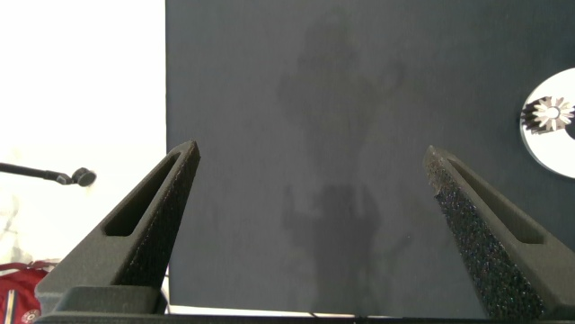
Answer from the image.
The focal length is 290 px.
- Which lies at the greater depth: the point at <115, 296> or the point at <319, 72>?
= point at <319, 72>
- From the spot at <567, 148>, how far is the point at <171, 194>? Give it in m.
= 0.479
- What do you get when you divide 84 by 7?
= Dividing 84 by 7 gives 12.
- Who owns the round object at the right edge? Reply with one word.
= Unknown
- How far away from the viewer does the spot at <567, 148> sit? Give it in m.
= 0.367
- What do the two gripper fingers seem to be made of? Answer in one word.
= Plastic
- Find the distance between the point at <171, 194> and the camera. Give it in m.
= 0.094
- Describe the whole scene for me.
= A dark, flat surface fills most of the view, with faint shadows or reflections on it and two dark gripper fingers reaching in from the sides. A round white object with a small gear-like piece on it is partly visible at the right edge. On the left there is a bright white area with a thin black object, and something red in the lower corner.
